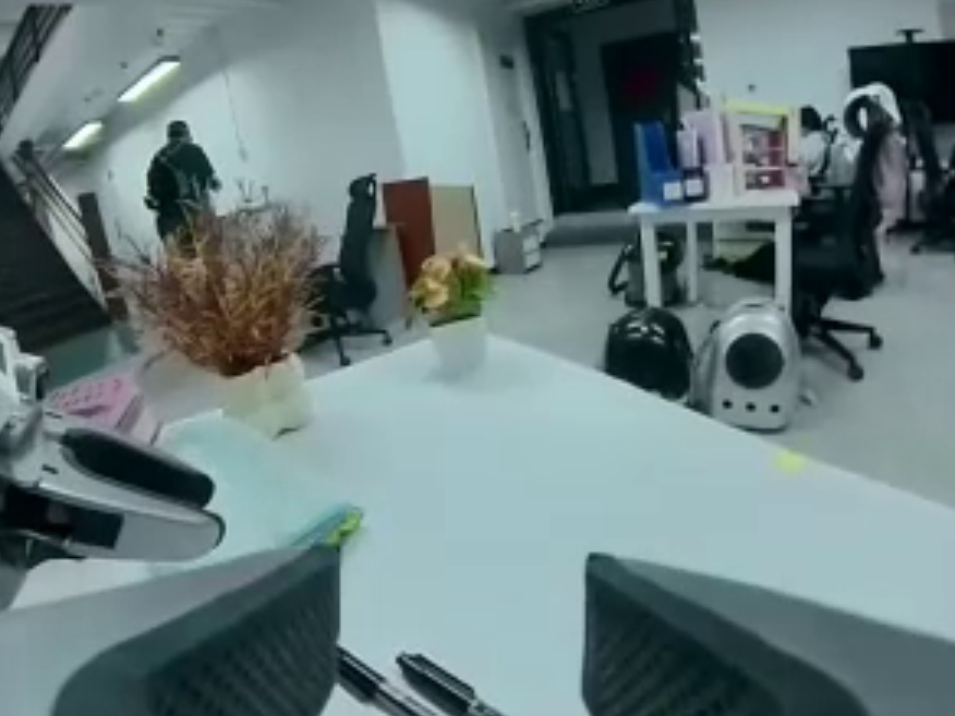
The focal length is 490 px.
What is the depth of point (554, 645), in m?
0.23
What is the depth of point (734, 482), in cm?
31.4
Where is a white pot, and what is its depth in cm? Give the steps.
Location: (273, 403)
Opposite edges: (223, 413), (305, 389)
Apparent size = sqrt((305 - 223)^2 + (413 - 389)^2) = 85 px
Actual size: about 9.0 cm
Depth = focal length * actual size / apparent size = 490 * 9.0 / 85 = 51.9 cm
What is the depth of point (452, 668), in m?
0.23
